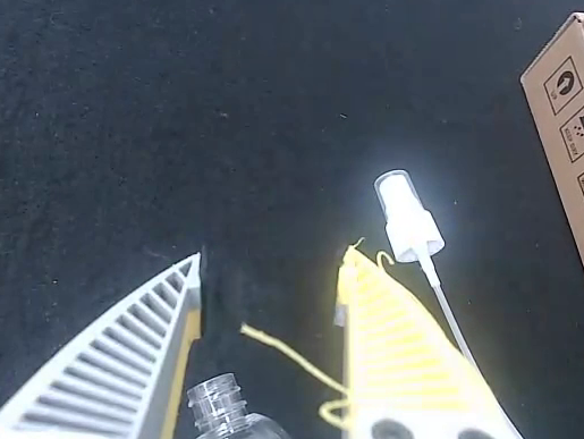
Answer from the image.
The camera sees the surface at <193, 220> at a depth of 24 centimeters.
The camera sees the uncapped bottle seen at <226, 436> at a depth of 18 centimeters.
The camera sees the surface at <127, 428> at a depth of 8 centimeters.
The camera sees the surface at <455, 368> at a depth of 9 centimeters.
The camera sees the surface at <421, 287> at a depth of 25 centimeters.
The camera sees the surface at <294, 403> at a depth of 21 centimeters.
